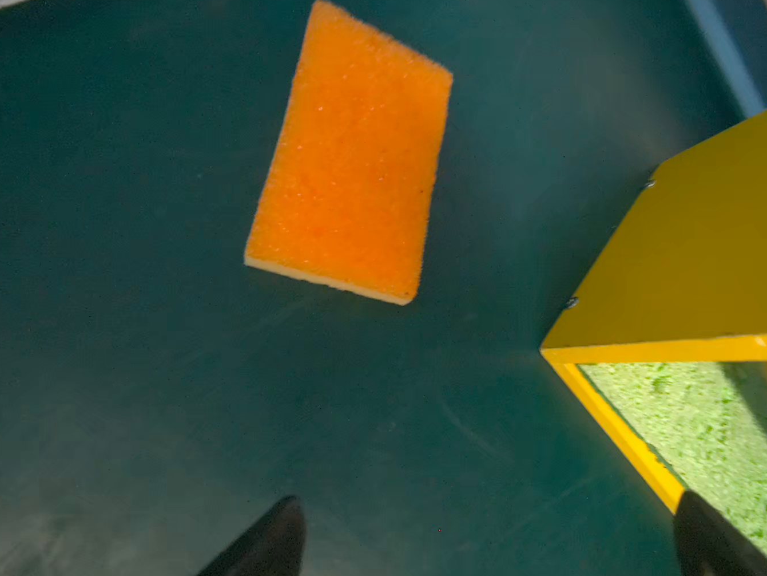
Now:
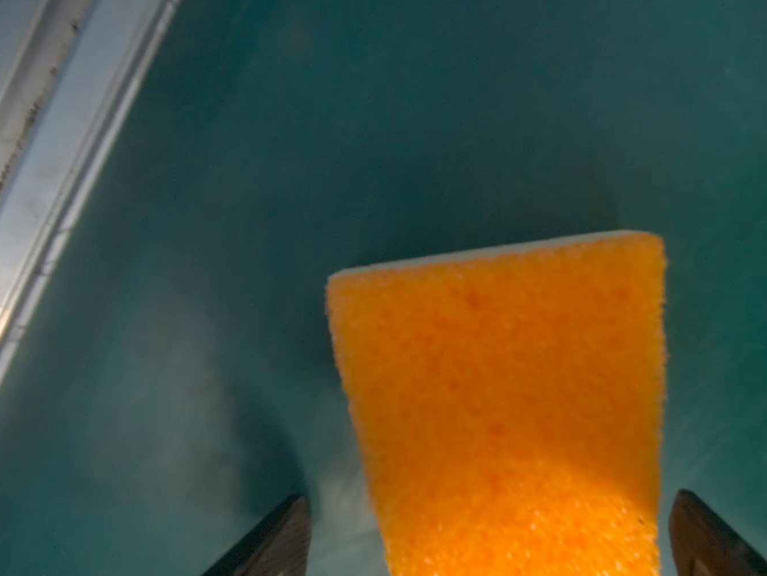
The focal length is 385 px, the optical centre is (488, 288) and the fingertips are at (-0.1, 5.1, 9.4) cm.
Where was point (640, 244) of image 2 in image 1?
[441, 72]
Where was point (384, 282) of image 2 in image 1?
[339, 18]
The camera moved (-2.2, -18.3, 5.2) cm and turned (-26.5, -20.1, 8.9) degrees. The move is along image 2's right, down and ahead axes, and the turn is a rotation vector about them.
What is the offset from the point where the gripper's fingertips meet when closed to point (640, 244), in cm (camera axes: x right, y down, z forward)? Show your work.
Same point in image 1: (441, 72)
Lens distortion: small, but non-square pixels can throw off triangulation
Depth ≈ 8.0 cm
Right of the camera = (x − centre x) × depth ÷ focal length = (640 − 488) × 8.0 ÷ 385 = 3.2 cm
Down from the camera = (y − centre y) × depth ÷ focal length = (244 − 288) × 8.0 ÷ 385 = -0.9 cm
From the fingertips = (right, down, depth) − fingertips = (3.2, -0.9, 8.0) − (-0.1, 5.1, 9.4) = (3.3, -6.0, -1.4) cm
Between the fingers? no
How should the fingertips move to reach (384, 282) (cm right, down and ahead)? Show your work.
Same point in image 1: (339, 18)
Lens distortion: small, but non-square pixels can throw off triangulation
Depth ≈ 7.4 cm
Right of the camera = (x − centre x) × depth ÷ focal length = (384 − 488) × 7.4 ÷ 385 = -2.0 cm
Down from the camera = (y − centre y) × depth ÷ focal length = (282 − 288) × 7.4 ÷ 385 = -0.1 cm
From the fingertips = (right, down, depth) − fingertips = (-2.0, -0.1, 7.4) − (-0.1, 5.1, 9.4) = (-1.9, -5.2, -2.0) cm
Between the fingers? no
